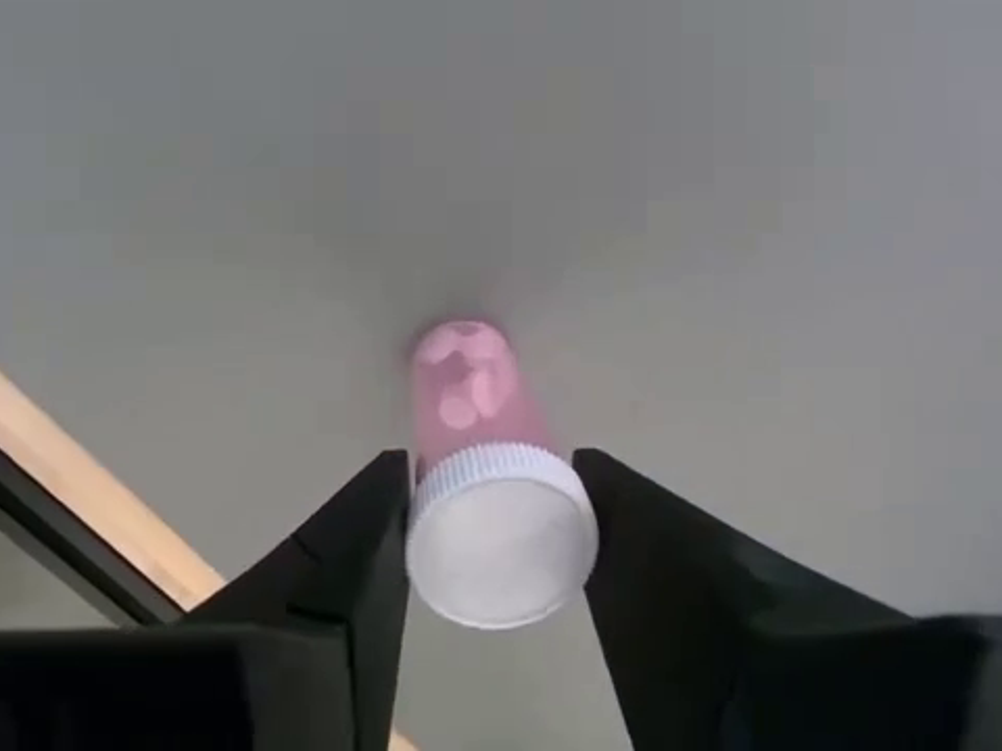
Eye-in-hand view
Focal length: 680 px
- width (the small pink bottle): 2.1 cm.
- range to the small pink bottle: 8.6 cm.
